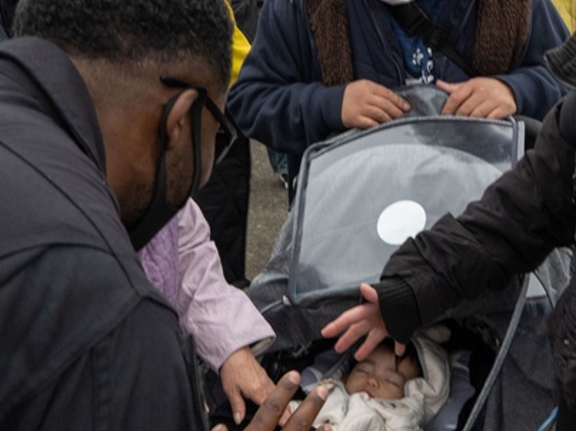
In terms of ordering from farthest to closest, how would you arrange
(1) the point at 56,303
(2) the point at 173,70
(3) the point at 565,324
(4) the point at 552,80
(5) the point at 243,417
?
(4) the point at 552,80 → (5) the point at 243,417 → (3) the point at 565,324 → (2) the point at 173,70 → (1) the point at 56,303

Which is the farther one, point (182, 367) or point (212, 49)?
point (212, 49)

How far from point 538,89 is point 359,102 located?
47 cm

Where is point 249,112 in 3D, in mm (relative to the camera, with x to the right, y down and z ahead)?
(-117, -301, 2748)

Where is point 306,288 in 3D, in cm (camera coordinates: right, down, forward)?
(4, 19, 237)

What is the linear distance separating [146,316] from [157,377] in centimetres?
6

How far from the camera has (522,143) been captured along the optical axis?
2.33m

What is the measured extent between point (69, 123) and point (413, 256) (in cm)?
111

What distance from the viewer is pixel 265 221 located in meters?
5.65

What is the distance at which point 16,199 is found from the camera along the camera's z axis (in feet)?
3.01

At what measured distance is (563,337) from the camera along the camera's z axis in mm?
1750

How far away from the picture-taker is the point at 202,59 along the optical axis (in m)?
1.31

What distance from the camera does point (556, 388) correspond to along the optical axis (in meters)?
1.99

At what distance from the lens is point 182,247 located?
7.12 ft

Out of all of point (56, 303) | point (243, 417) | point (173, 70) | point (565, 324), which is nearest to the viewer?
point (56, 303)

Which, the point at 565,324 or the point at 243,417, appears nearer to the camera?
the point at 565,324

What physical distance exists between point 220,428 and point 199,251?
73cm

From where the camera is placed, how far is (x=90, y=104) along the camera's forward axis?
1.16 meters

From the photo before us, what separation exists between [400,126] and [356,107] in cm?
14

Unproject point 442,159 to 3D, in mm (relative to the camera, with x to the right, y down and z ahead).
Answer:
(378, -137, 2385)

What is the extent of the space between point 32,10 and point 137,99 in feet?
0.77

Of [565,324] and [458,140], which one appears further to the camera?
[458,140]

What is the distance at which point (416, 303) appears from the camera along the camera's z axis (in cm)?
202
